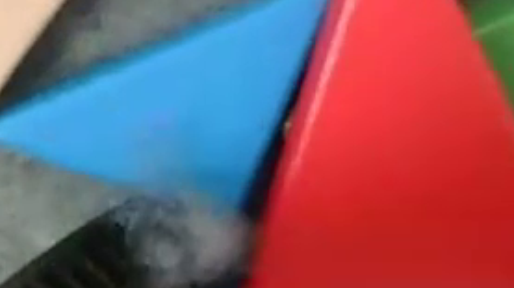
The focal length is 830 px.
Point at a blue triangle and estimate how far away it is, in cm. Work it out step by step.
Location: (169, 116)
Opposite edges: (151, 47), (223, 212)
Size in the image = sqrt((223 - 151)**2 + (212 - 47)**2) = 180 px
True size ~ 2.3 cm
Distance from the camera = focal length * true size / size in the image = 830 * 2.3 / 180 = 10.6 cm
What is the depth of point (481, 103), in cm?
9.5
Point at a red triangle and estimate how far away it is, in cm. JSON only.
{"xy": [420, 238], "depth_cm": 10.0}
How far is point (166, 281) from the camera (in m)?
0.112
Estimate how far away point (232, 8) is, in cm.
10.3
